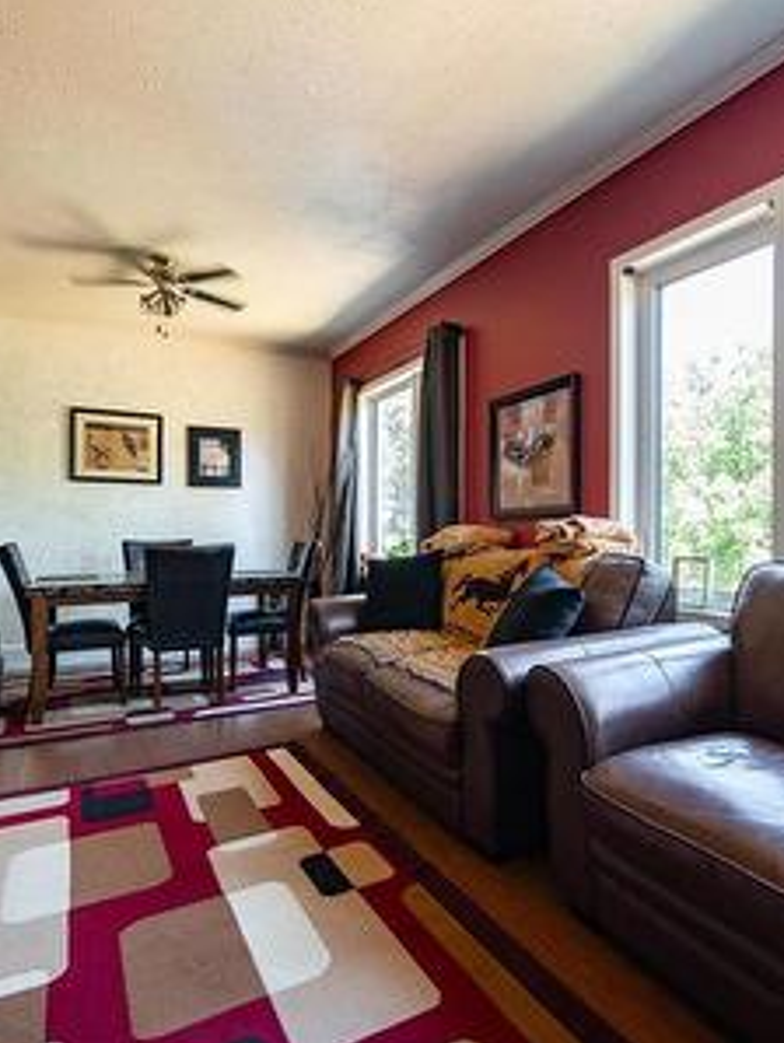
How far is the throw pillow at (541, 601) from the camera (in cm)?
220.7
